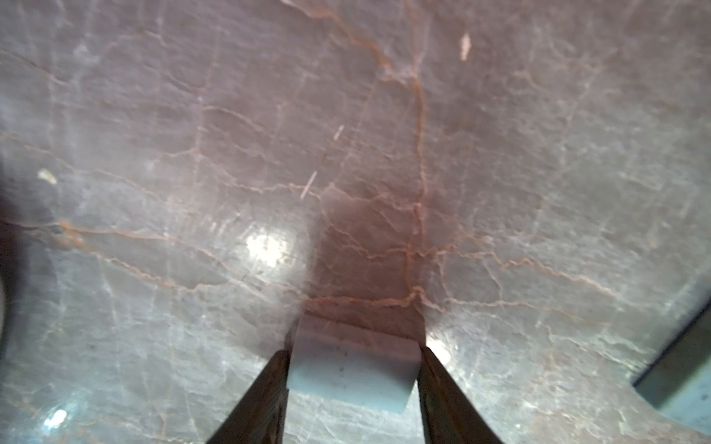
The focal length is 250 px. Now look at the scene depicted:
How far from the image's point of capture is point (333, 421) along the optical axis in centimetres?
10.6

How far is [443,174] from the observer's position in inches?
3.06

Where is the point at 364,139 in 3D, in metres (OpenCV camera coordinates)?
(0.004, -0.023, 0.076)

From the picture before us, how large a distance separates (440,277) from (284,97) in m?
0.074

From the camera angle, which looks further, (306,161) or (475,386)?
(475,386)

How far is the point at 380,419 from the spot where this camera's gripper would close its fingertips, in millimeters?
32

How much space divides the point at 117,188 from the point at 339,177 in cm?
7.4

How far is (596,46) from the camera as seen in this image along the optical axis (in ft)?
0.220

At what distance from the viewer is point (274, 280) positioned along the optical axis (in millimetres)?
90

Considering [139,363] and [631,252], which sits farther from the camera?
[139,363]

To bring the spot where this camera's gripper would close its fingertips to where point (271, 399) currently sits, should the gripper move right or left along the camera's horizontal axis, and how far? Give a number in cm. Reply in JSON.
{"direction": "left", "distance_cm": 2.5}

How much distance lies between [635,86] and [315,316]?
0.118m

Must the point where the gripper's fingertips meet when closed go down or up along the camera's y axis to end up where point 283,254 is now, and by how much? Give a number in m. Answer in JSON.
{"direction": "up", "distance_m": 0.039}

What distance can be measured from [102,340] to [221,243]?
6.8cm

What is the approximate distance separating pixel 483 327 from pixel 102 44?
0.148 metres

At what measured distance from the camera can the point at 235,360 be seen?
0.328 feet

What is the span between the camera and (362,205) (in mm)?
81

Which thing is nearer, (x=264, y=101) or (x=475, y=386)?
(x=264, y=101)

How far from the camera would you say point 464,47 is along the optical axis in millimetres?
69

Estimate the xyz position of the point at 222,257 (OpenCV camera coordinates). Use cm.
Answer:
(-4.6, 1.2, 8.8)

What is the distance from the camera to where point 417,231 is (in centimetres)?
8.3

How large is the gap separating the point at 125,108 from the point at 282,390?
99mm

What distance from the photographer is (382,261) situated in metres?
0.086

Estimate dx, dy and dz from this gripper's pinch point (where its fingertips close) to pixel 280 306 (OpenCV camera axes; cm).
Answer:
(-2.7, -2.1, -0.3)

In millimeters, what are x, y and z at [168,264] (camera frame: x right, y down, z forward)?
(-66, 15, 90)
